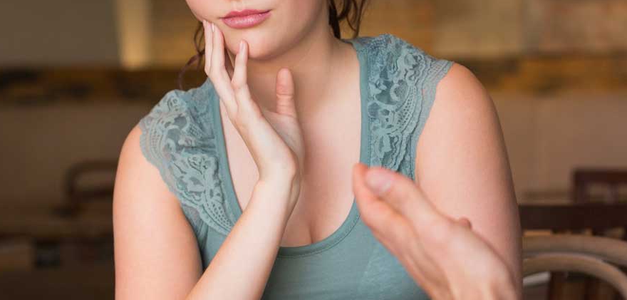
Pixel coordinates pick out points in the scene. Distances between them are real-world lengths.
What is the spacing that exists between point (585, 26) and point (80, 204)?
2.21 meters

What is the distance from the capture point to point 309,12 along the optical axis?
1.64 meters

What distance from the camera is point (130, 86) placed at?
6237mm

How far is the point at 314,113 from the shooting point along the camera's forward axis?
1.73m

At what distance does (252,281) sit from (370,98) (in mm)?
352

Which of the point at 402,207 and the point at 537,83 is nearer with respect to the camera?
the point at 402,207

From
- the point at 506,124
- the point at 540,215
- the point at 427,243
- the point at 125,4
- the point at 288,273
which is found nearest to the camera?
the point at 427,243

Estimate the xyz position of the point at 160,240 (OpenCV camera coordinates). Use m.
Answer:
(-0.17, 0.10, 1.60)

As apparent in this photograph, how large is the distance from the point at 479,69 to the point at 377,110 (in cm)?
424

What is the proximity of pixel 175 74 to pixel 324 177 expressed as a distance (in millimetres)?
4458

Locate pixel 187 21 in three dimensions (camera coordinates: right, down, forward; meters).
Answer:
(-0.62, -0.63, 7.00)

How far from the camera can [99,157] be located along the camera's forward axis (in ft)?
20.1

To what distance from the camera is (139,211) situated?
162 centimetres

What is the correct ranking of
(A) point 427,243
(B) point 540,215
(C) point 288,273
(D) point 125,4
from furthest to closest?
1. (D) point 125,4
2. (B) point 540,215
3. (C) point 288,273
4. (A) point 427,243

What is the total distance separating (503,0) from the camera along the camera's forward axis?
19.6 ft

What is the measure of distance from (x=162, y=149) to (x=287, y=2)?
0.74ft

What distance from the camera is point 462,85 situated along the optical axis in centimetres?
172

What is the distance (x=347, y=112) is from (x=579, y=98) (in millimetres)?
4033

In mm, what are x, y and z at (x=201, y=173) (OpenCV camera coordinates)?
(-128, 27, 1633)

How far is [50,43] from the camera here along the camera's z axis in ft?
20.7

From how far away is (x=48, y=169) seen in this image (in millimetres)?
6052

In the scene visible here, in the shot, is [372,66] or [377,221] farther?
[372,66]

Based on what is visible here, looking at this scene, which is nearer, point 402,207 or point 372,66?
point 402,207
